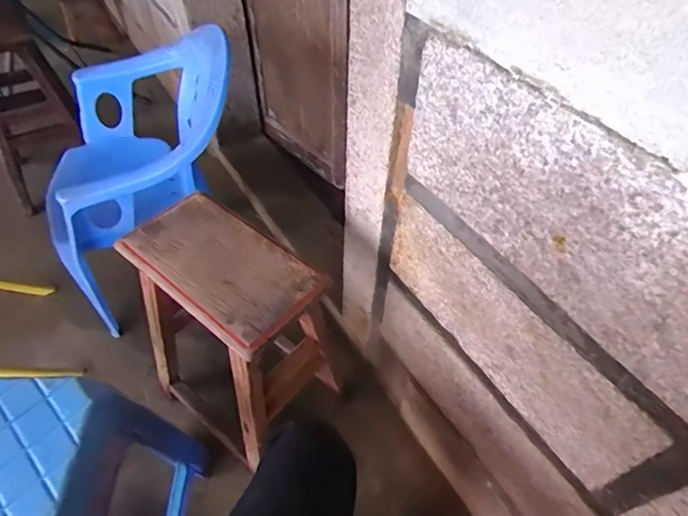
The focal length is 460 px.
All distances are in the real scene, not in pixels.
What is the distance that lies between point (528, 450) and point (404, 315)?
0.294 metres

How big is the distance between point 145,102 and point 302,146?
0.776 metres

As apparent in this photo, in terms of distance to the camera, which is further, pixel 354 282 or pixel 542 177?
pixel 354 282

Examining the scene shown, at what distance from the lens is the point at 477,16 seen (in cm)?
42.9

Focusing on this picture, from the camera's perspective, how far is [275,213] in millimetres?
1507

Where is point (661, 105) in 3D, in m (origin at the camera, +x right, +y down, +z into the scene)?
(0.227, -0.109, 0.327)

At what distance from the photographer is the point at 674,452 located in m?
0.442

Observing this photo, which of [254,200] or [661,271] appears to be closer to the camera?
[661,271]

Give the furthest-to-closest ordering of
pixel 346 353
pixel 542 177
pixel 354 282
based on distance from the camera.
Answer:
pixel 346 353 → pixel 354 282 → pixel 542 177

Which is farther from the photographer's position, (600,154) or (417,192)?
(417,192)

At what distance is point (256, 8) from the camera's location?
1.388m

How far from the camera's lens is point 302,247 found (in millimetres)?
1466

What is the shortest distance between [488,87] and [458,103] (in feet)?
0.156

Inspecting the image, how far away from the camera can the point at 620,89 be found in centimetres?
34.4

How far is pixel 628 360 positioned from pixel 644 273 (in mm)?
101

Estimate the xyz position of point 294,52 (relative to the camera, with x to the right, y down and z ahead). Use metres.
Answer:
(-0.154, -0.640, 1.426)

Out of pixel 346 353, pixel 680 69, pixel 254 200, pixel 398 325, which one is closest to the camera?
pixel 680 69

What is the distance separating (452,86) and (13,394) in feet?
2.200

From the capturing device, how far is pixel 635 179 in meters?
0.360

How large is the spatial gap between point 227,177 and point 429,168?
121.8cm

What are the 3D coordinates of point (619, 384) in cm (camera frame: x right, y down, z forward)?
(27.6, 12.7, 45.9)

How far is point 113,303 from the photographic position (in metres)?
1.154

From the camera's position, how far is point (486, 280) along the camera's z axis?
57.6 cm
